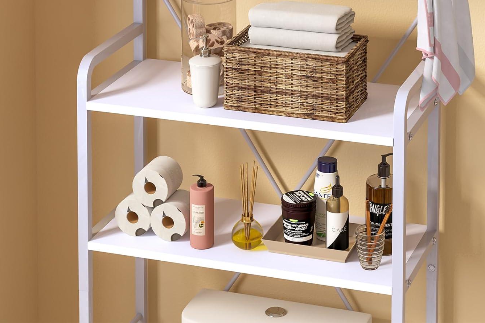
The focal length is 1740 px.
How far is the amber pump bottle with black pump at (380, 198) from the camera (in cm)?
386.7
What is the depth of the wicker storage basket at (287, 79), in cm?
373.0
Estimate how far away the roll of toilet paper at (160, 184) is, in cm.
407.8
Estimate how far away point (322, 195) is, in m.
3.860
